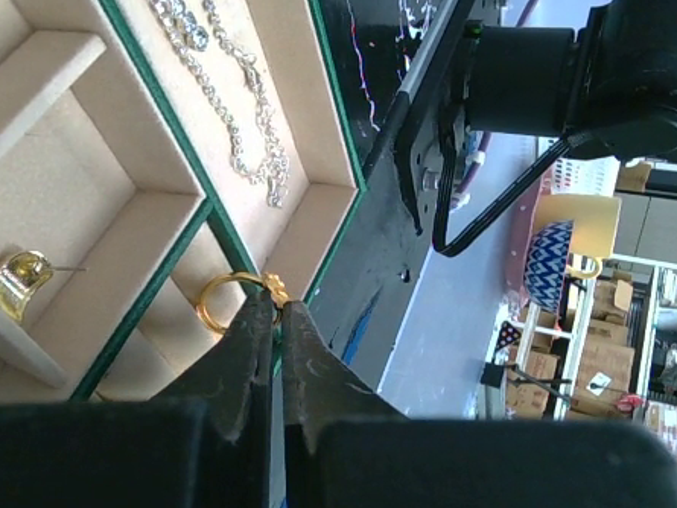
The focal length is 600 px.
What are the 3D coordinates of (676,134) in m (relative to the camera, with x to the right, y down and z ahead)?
(0.161, -0.058, 0.295)

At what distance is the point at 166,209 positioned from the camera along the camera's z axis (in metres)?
0.129

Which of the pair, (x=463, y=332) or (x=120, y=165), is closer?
(x=120, y=165)

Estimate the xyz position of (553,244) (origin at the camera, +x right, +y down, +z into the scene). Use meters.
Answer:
(0.247, -0.012, 0.708)

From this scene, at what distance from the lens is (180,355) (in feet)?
0.462

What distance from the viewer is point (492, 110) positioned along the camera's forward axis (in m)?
0.350

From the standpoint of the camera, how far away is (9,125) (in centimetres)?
8.6

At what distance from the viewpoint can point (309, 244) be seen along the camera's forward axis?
0.202 metres

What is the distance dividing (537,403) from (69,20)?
367.2 cm

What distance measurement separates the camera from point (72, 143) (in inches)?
4.55

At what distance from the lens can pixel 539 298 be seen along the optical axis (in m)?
0.731

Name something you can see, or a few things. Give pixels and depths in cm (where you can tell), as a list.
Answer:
- green tray [151,285]: 11.9 cm
- thin gold ring [221,298]
- silver chain [207,25]

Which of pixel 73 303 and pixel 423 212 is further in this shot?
pixel 423 212

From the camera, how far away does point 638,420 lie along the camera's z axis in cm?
339.9

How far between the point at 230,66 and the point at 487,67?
0.220 m

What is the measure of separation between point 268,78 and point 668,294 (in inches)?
162.20

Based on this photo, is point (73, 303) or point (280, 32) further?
point (280, 32)

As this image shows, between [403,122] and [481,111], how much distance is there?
68 millimetres
